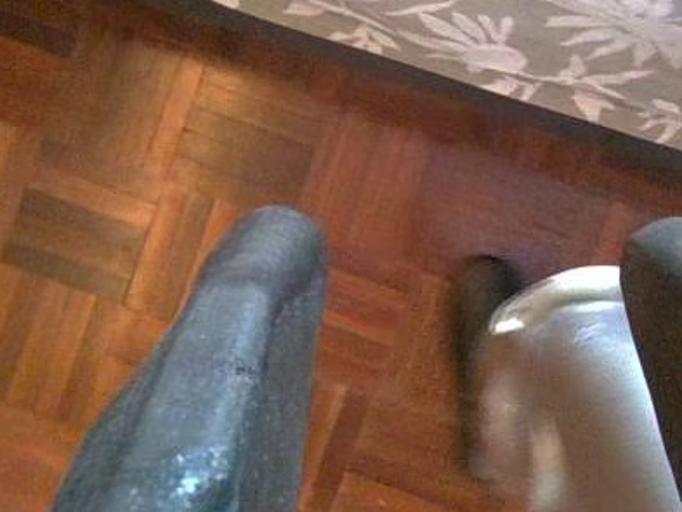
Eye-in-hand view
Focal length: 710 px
Q: Between the spot at pixel 627,285 and the spot at pixel 222,205, which is at greater depth?
A: The spot at pixel 222,205
Q: From the camera's point of view, how much farther is the spot at pixel 321,68 than the spot at pixel 663,254? Measure in inches.
A: About 23.9 inches
Q: So how far away from us is the parquet floor seen at 75,228 in this picture? Measure in inches.
A: About 29.9 inches
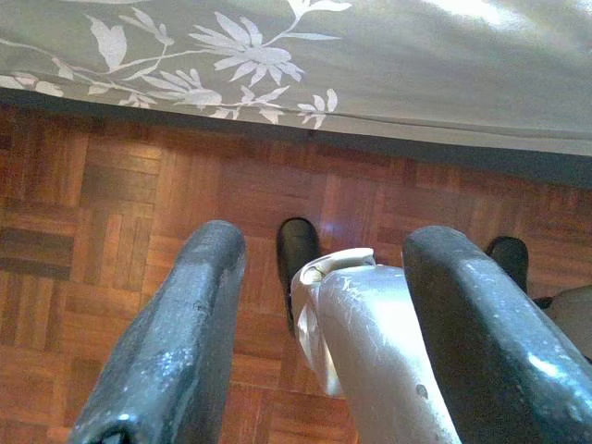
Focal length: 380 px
Q: Between the wooden floor seen at 139,212 and the spot at pixel 436,228, which is at greater depth?
A: The wooden floor seen at 139,212
Q: From the camera's point of view, how much farther is the spot at pixel 321,244 than the spot at pixel 199,248? Measure in inches.
A: About 23.0 inches
Q: So how far away from us is the spot at pixel 110,133 in this picture? Measure in inches.
A: About 25.4 inches
